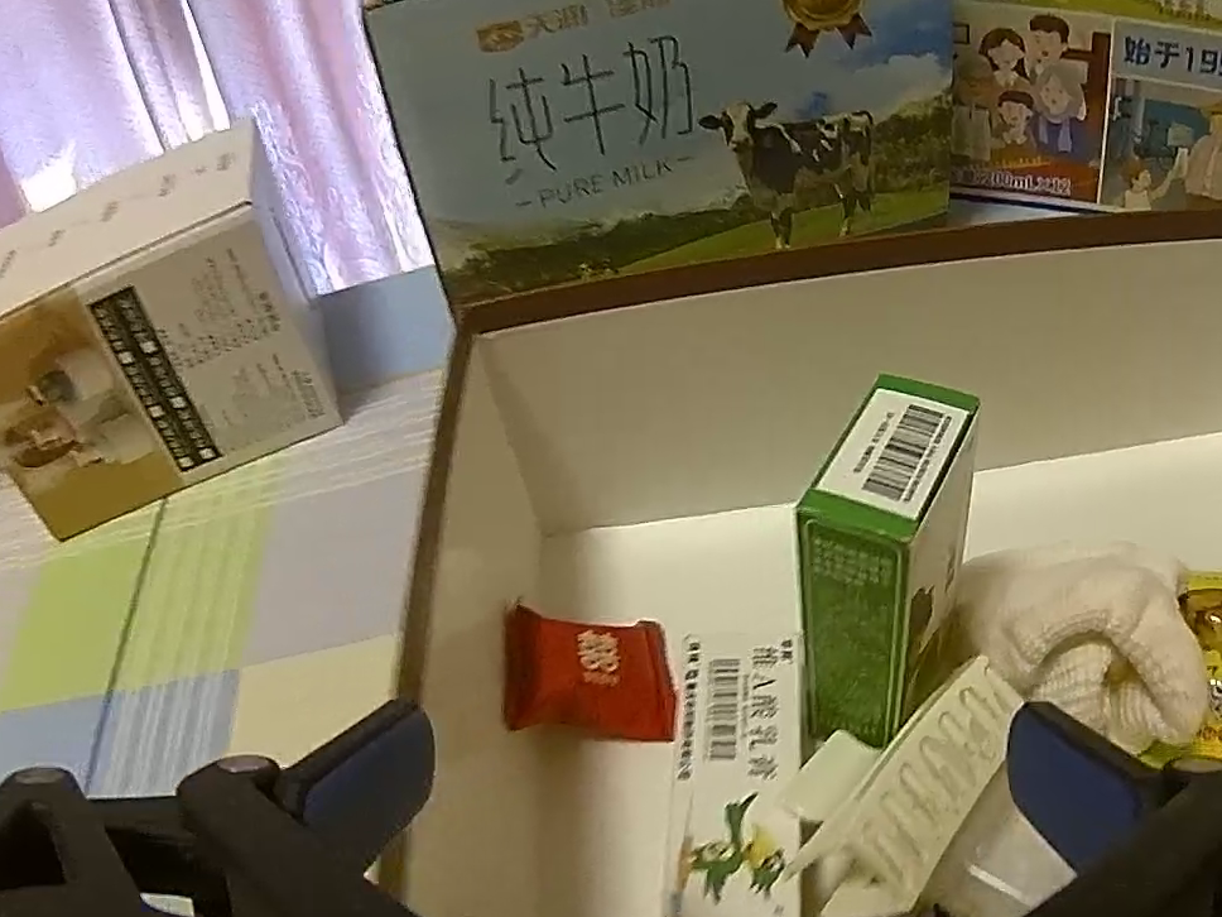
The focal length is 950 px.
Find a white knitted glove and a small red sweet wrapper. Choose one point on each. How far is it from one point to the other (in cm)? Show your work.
White knitted glove: at (1077, 641), depth ≈ 26.5 cm
Small red sweet wrapper: at (587, 672), depth ≈ 30.0 cm
Difference across the image ≈ 15.0 cm
Depth difference = 30.0 - 26.5 = 3.5 cm
Distance = sqrt(difference across the image^2 + depth difference^2) = sqrt(15.0^2 + 3.5^2) = 15.4 cm
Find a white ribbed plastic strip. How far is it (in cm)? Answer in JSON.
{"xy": [938, 767], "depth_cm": 24.4}
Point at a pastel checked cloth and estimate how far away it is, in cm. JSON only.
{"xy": [118, 615], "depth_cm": 37.6}
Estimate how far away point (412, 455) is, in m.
0.433
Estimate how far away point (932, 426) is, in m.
0.240
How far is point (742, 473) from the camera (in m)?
0.368
